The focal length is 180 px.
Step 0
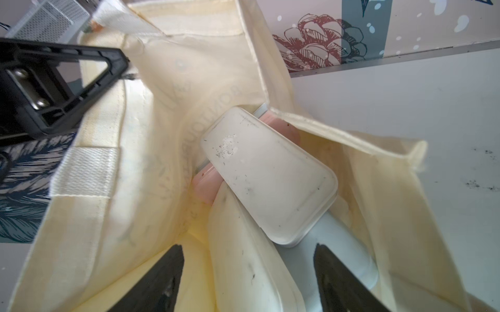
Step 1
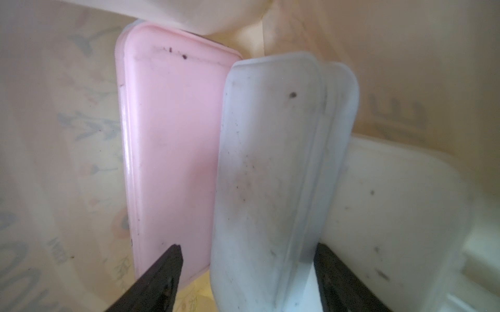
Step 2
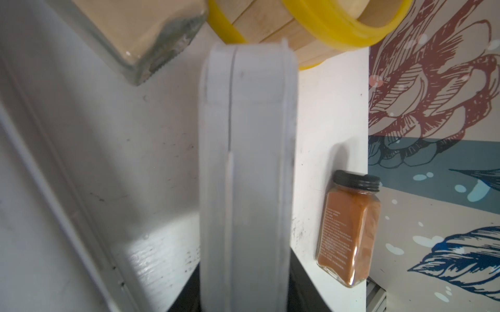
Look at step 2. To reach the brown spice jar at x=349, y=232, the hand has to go right.
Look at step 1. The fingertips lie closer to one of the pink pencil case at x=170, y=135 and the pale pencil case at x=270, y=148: the pale pencil case.
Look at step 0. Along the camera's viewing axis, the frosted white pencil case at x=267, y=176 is two hundred one millimetres out.
